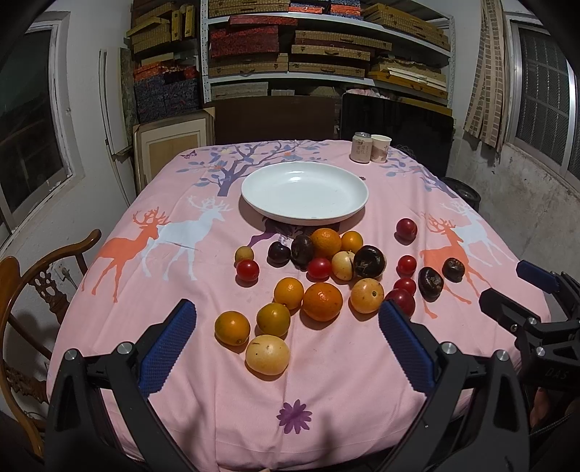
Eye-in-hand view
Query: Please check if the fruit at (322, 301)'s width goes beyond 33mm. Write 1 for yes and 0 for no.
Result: 1
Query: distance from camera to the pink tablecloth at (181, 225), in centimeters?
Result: Around 38.0cm.
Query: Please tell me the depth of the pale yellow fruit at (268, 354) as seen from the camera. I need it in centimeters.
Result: Around 18.6cm.
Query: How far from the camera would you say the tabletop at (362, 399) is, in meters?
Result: Around 0.164m.
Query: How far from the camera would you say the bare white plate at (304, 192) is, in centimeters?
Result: Around 47.5cm.
